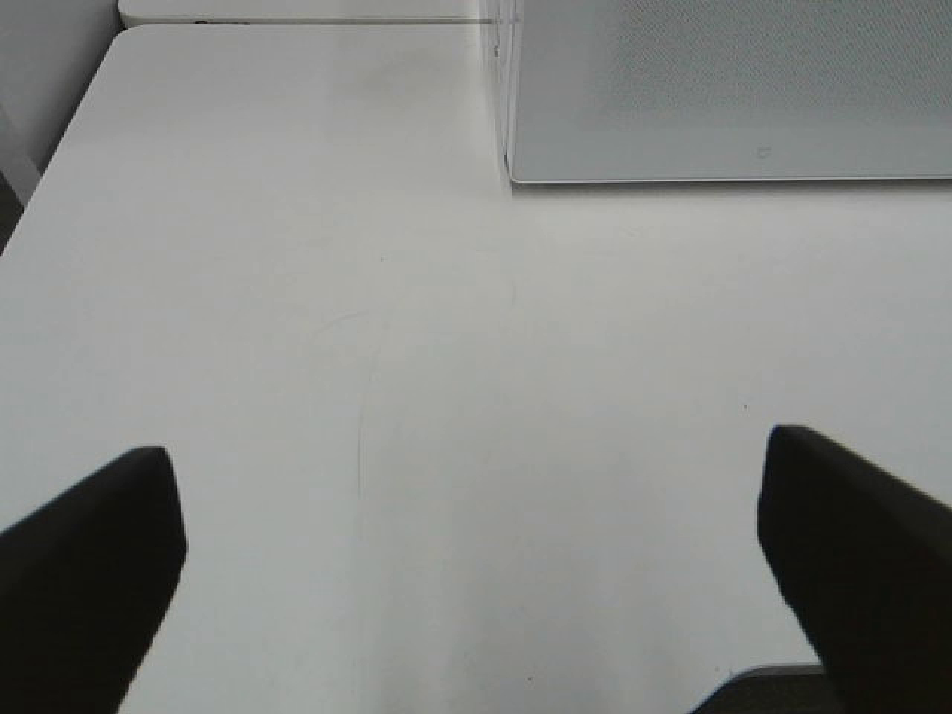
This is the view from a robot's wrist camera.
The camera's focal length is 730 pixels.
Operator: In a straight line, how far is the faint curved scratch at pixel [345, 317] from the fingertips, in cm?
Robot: 35.4
